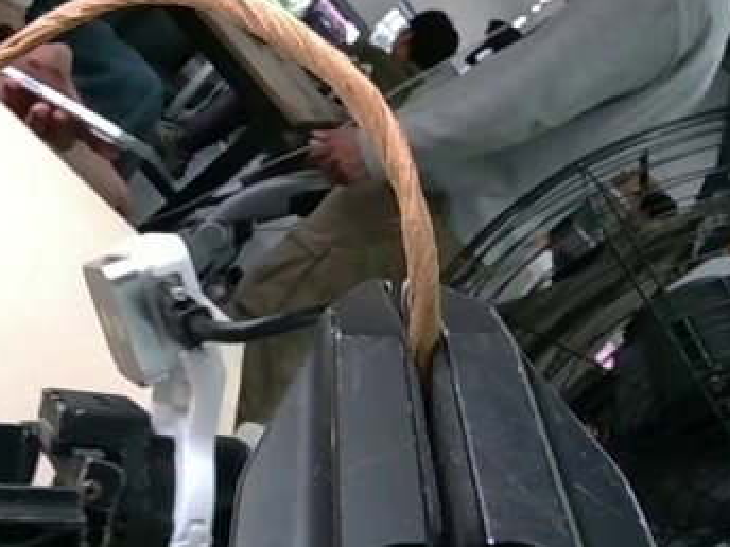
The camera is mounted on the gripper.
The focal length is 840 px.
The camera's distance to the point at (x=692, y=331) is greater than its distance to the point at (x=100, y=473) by 38.6 centimeters.
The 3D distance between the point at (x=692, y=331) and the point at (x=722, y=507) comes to 12.3 centimeters.
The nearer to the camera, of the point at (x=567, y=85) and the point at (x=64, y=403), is the point at (x=64, y=403).
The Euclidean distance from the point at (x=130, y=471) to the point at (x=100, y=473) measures 0.9 centimeters.
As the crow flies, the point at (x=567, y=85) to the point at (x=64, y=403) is 89.7 centimeters.
